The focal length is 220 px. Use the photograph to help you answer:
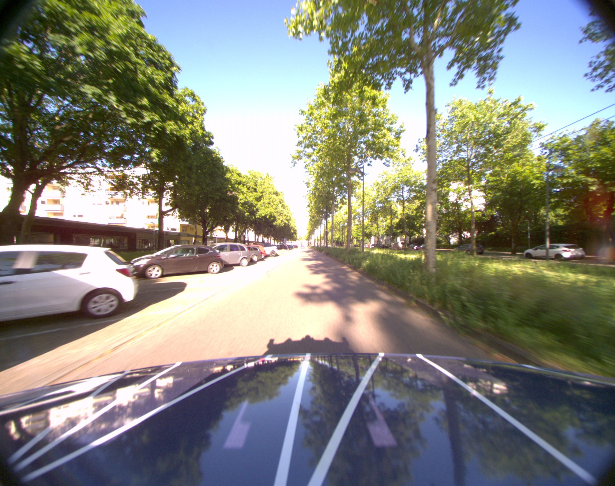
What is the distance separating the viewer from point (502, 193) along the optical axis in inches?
1097

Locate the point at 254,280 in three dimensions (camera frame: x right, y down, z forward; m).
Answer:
(-2.58, 1.66, 10.25)

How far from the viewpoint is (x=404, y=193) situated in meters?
30.5

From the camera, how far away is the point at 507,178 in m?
25.6

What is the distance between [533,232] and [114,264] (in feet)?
145

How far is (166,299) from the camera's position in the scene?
6.56m

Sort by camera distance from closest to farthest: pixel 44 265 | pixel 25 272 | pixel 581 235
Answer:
pixel 25 272 → pixel 44 265 → pixel 581 235

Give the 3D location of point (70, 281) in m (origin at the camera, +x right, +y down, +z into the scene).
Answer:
(-4.63, 0.70, 4.20)

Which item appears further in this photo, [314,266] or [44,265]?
[314,266]

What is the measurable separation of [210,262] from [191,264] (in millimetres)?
874

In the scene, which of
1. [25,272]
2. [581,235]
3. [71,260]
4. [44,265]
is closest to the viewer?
[25,272]

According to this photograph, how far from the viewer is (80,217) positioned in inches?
1847

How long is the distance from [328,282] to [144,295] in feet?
21.2

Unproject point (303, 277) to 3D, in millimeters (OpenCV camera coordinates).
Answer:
(-269, 1592, 10693)

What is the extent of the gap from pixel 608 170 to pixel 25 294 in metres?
30.2

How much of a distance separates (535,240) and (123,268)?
4487 centimetres

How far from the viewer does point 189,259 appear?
33.1 feet

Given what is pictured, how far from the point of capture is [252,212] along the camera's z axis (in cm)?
3690

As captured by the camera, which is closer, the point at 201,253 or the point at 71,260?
the point at 71,260

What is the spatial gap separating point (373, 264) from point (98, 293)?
8.87 metres

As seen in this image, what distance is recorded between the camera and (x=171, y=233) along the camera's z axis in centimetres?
3836

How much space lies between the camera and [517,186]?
2613cm
